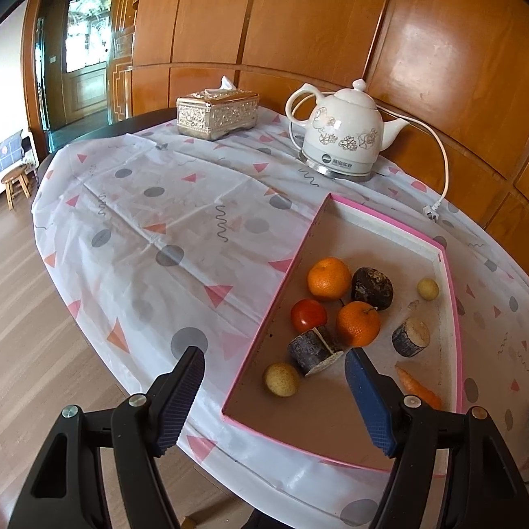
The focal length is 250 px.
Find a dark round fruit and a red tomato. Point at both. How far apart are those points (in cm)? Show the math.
Dark round fruit: pixel (372, 288), depth: about 22.4 cm
Red tomato: pixel (309, 315), depth: about 19.6 cm
Offset in the image plane: about 6.8 cm
Depth offset = 22.4 - 19.6 = 2.8 cm
Straight-line distance = sqrt(offset in the image plane^2 + depth offset^2) = sqrt(6.8^2 + 2.8^2) = 7.4 cm
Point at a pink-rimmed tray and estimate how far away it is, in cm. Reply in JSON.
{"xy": [298, 254], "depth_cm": 23.7}
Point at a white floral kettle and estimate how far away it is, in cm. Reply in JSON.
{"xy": [342, 134], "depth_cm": 35.9}
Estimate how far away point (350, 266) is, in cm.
27.3
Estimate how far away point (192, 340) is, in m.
0.19
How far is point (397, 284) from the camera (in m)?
0.27
